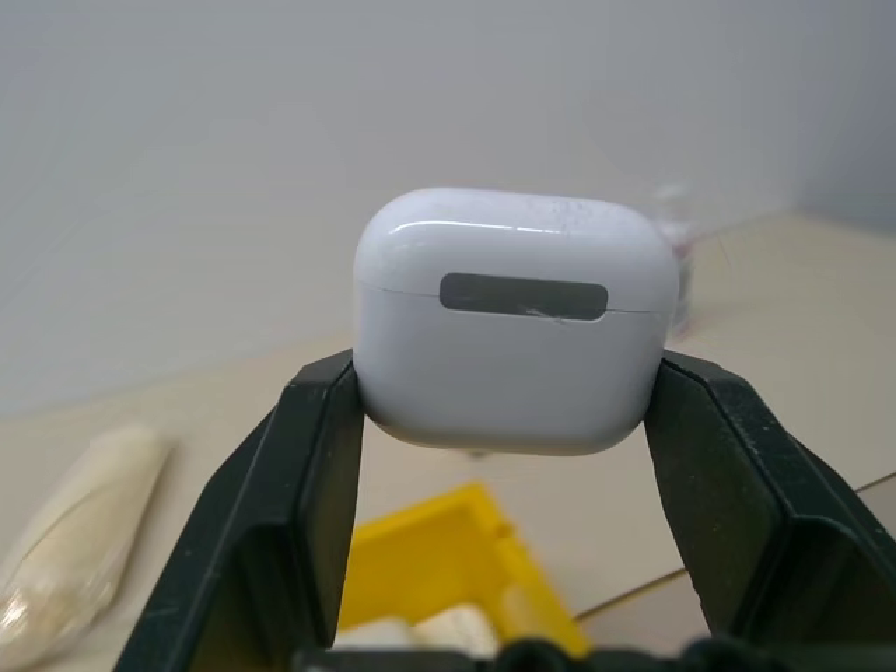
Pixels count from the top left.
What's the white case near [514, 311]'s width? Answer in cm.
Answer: ~5 cm
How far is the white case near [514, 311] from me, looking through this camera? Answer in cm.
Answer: ~8 cm
